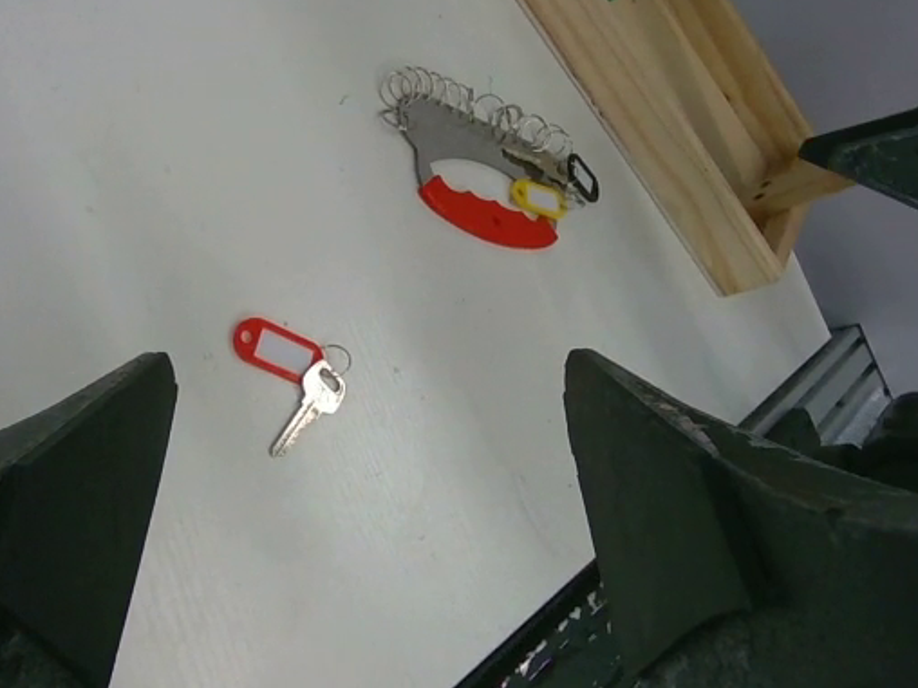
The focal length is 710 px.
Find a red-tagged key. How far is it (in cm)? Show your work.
Pixel: (266, 345)
Edges: (236, 332), (312, 365)
Span in the image = sqrt((312 - 236)^2 + (365 - 332)^2) = 83 px
Real span: about 4.1 cm
Distance = focal length * real span / span in the image = 710 * 4.1 / 83 = 35.1 cm
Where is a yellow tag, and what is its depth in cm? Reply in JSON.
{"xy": [535, 199], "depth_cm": 47.9}
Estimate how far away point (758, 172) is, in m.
0.700
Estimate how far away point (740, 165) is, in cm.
68.5
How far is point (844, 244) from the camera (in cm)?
73.6
